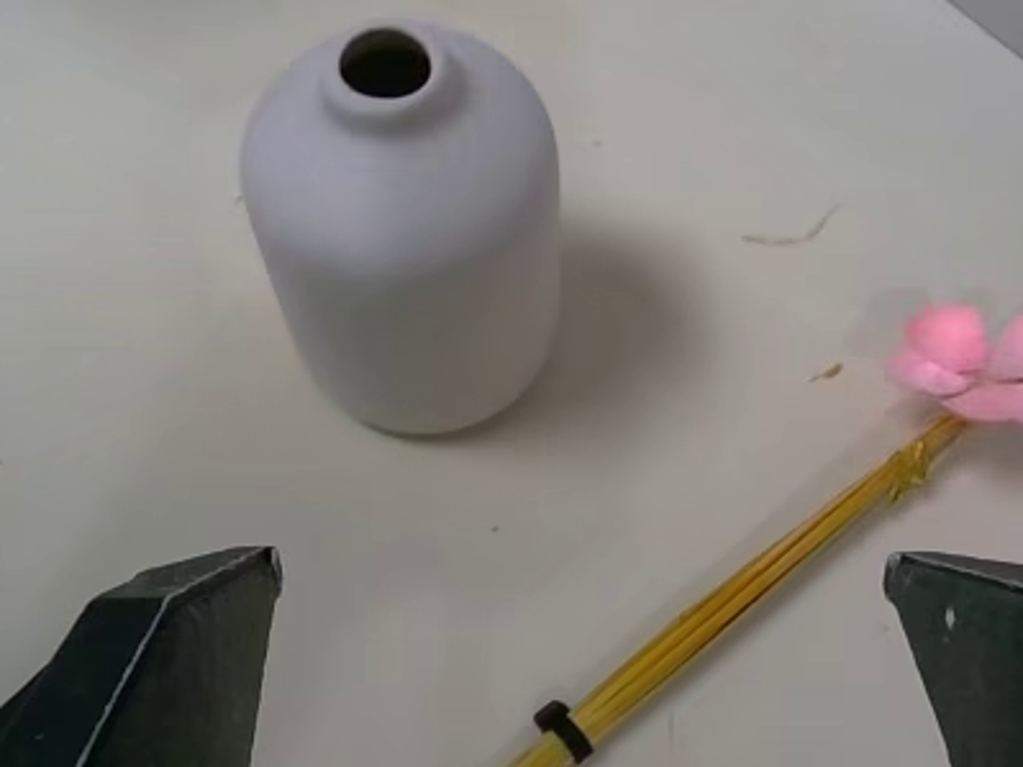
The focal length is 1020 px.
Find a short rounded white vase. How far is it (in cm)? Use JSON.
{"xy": [398, 152], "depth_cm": 19.3}
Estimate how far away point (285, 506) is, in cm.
25.0
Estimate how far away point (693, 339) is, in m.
0.273
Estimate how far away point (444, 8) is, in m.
0.327
